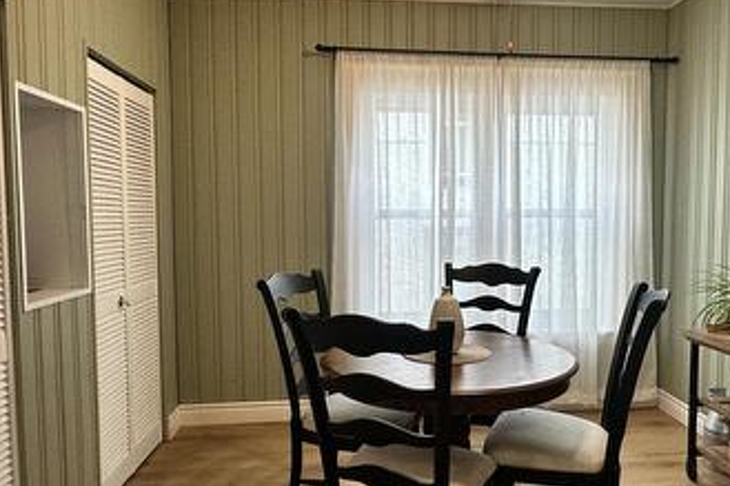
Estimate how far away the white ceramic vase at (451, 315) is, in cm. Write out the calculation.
Edges: (442, 287), (455, 355)
Physical span ≈ 24.7 cm
Span in the image = sqrt((455 - 442)^2 + (355 - 287)^2) = 69 px
Focal length ≈ 590 px
Depth = focal length * physical span / span in the image = 590 * 24.7 / 69 = 211.2 cm
